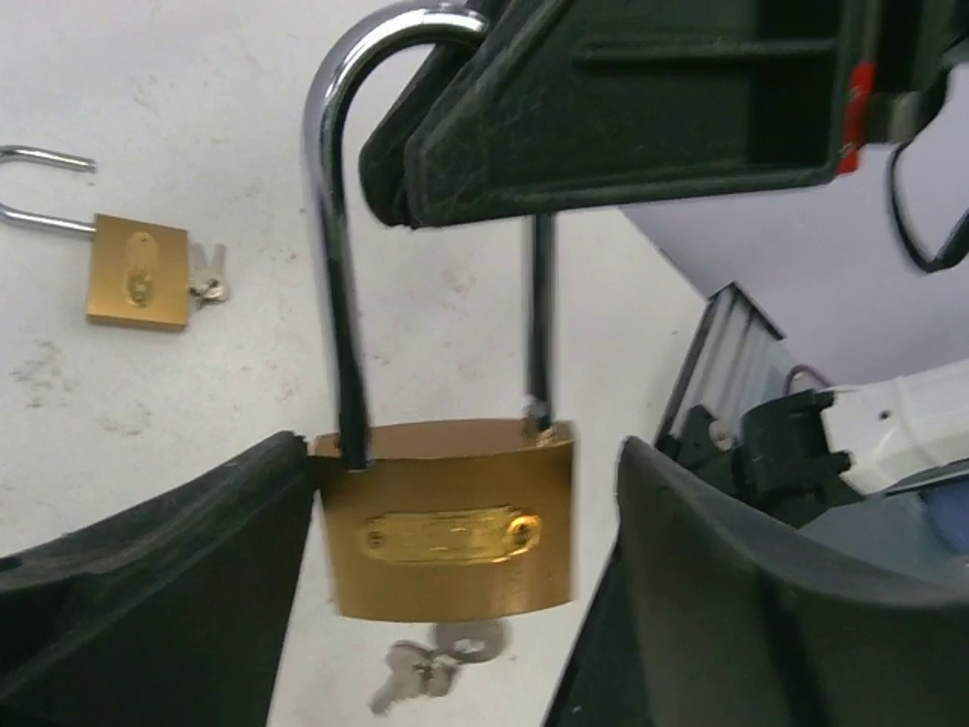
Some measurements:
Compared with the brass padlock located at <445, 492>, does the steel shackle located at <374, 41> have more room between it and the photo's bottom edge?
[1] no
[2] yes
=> 2
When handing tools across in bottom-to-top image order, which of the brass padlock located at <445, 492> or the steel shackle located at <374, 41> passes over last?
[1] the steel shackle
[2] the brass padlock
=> 1
